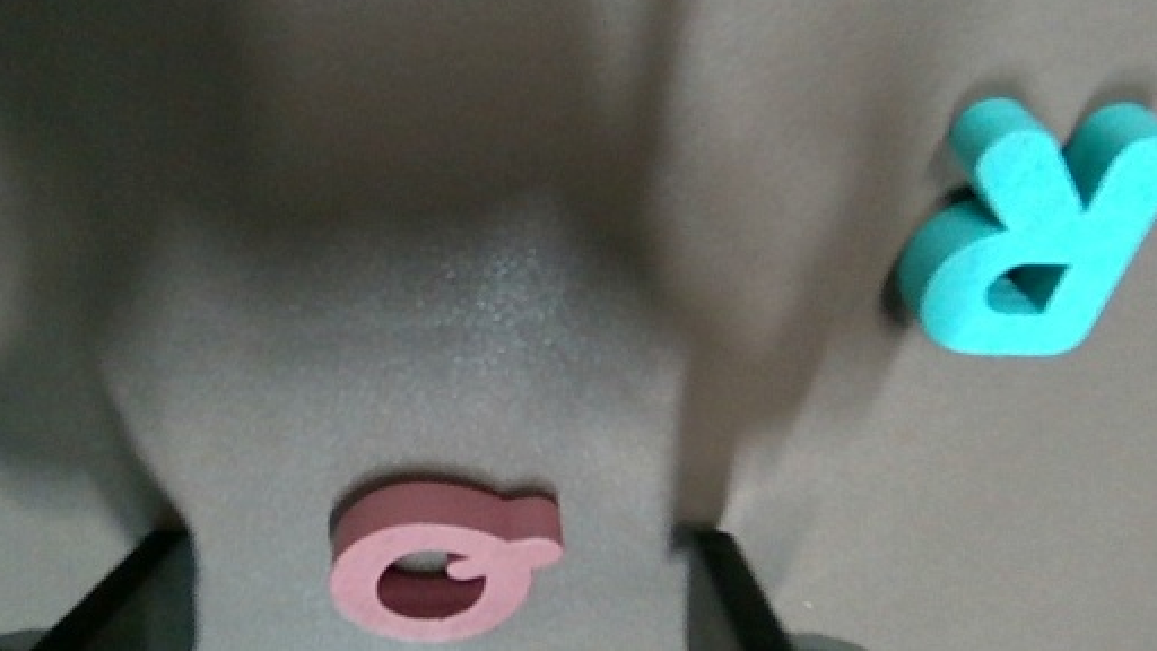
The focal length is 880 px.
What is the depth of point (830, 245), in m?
0.12
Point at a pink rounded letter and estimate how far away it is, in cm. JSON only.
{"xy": [496, 541], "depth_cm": 13.5}
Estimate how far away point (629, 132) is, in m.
0.10
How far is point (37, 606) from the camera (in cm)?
14.9
